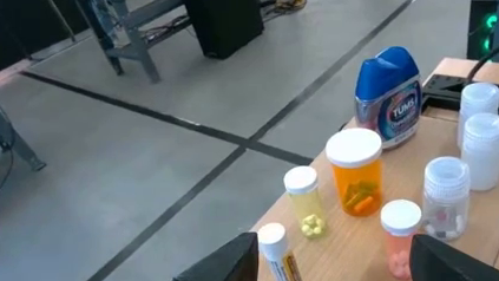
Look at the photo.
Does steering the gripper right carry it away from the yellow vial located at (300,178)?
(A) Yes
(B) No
(A)
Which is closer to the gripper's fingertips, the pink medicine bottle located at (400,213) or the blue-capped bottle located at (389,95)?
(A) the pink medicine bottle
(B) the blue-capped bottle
(A)
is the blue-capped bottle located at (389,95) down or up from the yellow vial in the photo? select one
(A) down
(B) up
(B)
